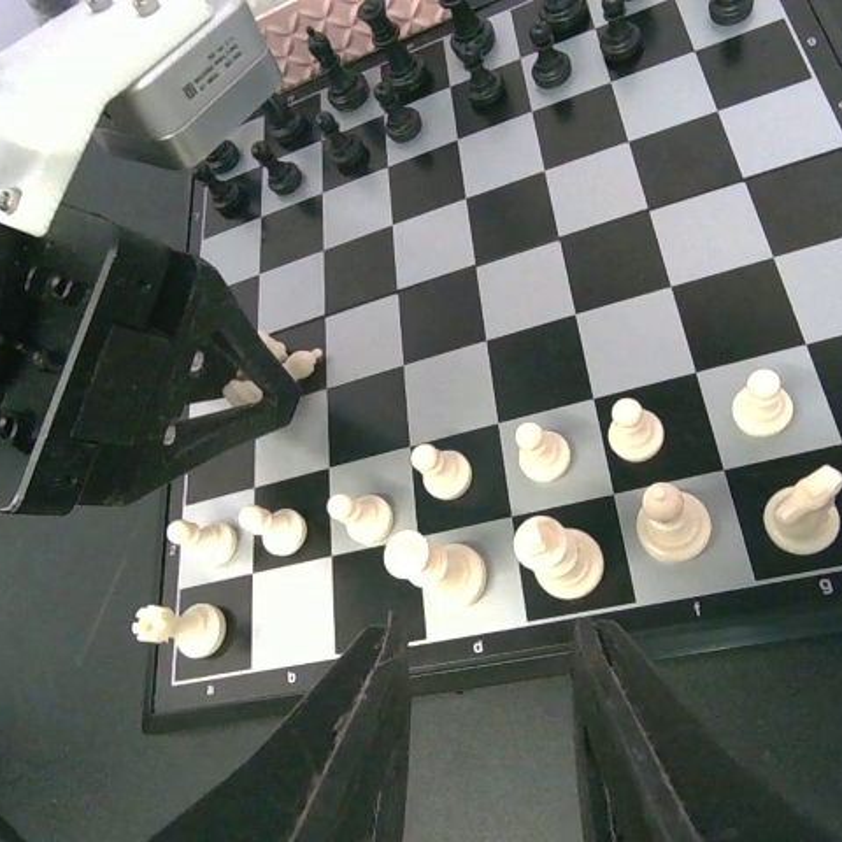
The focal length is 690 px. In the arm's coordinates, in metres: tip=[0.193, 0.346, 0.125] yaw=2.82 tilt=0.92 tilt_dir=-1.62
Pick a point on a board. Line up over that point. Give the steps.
Board: pixel (670, 227)
Spot straight below the gripper: (614, 694)
Offset right in the picture ≈ 0.030 m
Offset up in the picture ≈ 0.144 m
Picture right, in the arm's axes = (cos(yaw), sin(yaw)) = (cos(2.82), sin(2.82)) = (-0.949, 0.316)
Picture up, in the arm's axes = (-sin(yaw), cos(yaw)) = (-0.316, -0.949)
Move = offset right × picture right + offset up × picture up = 0.030 × (-0.949, 0.316) + 0.144 × (-0.316, -0.949) = (-0.074, -0.127) m
Target = tip + move = (0.193, 0.346) + (-0.074, -0.127) = (0.119, 0.219) m
Length of the move = √((-0.074)² + (-0.127)²) = 0.147 m
Lined up already (within 0.02 m)? 0.147 ≥ 0.02, so no
